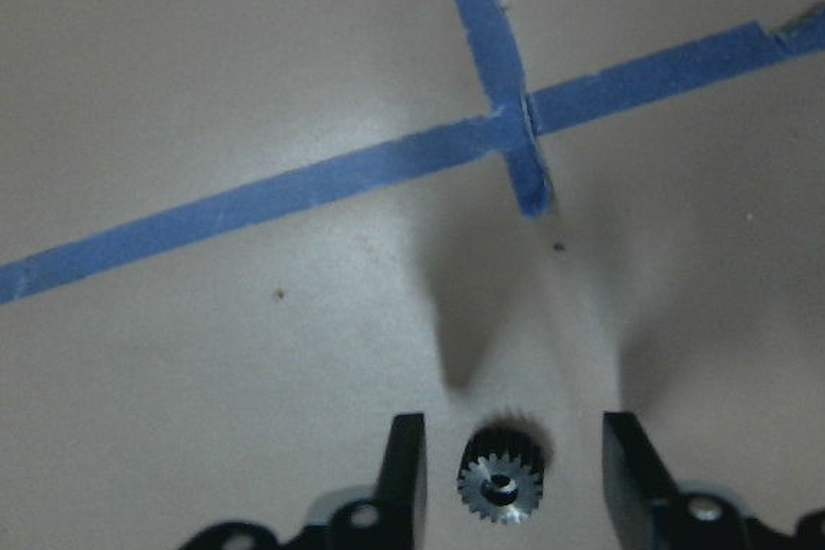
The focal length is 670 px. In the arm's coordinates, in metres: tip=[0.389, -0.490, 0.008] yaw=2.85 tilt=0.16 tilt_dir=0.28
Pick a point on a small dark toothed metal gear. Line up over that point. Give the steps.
Small dark toothed metal gear: pixel (500, 478)
Spot straight below the gripper: (515, 430)
Gap right in the image: about -0.004 m
Gap up in the image: about -0.013 m
Image right, in the arm's axes = (cos(yaw), sin(yaw)) = (cos(2.85), sin(2.85)) = (-0.958, 0.287)
Image up, in the arm's axes = (-sin(yaw), cos(yaw)) = (-0.287, -0.958)
Move = gap right * image right + gap up * image up = -0.004 * (-0.958, 0.287) + (-0.013) * (-0.287, -0.958) = (0.008, 0.011) m
Goal = tip + move = (0.389, -0.490) + (0.008, 0.011) = (0.397, -0.479) m
Distance to move = sqrt(0.008^2 + 0.011^2) = 0.014 m
Lined up already (within 0.02 m)? 0.014 < 0.02, so yes
